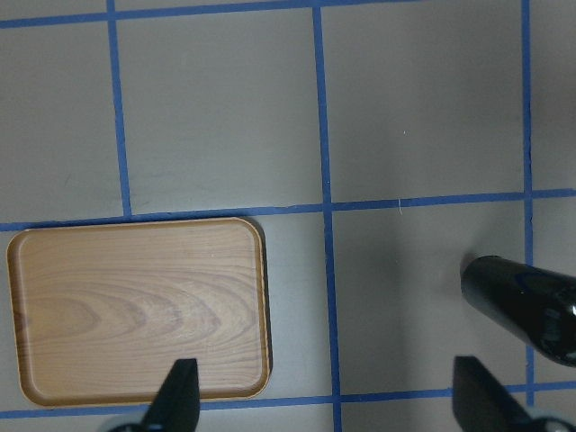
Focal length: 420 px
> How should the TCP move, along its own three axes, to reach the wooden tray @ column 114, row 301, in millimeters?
230mm to the left, 84mm down, 347mm forward.
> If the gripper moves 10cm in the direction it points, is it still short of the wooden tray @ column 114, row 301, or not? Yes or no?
Yes.
